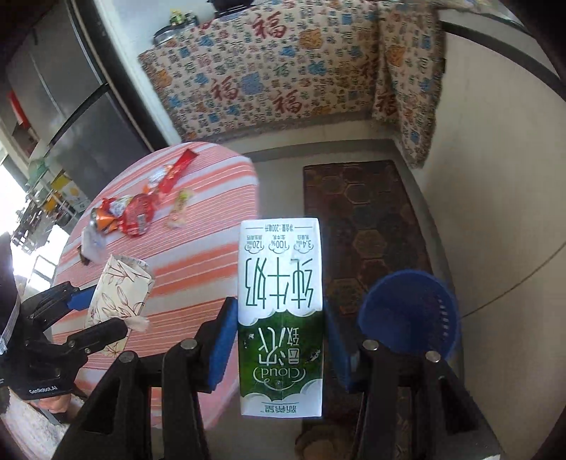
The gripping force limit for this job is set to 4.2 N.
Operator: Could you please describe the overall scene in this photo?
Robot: The view looks down into an indoor space with a table covered by a pink and white striped cloth, with several small items on it. Black robotic arms or grippers are visible in the lower part of the photo, with a green and white package in front of the central one. A patterned fabric hangs at the back, and a round blue container stands on the floor to the right.
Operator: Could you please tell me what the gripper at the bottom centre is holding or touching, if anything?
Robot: A green and white package
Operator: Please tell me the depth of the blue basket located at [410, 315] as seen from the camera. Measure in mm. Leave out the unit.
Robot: 554
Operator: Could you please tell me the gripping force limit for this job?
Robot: 4.2 N
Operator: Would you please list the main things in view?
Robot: A striped tablecloth on a table, assorted small items, a green and white package, a patterned white item, black robotic grippers, a blue round container, a dark patterned mat and a patterned fabric.
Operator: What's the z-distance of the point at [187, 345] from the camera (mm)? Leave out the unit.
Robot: 72
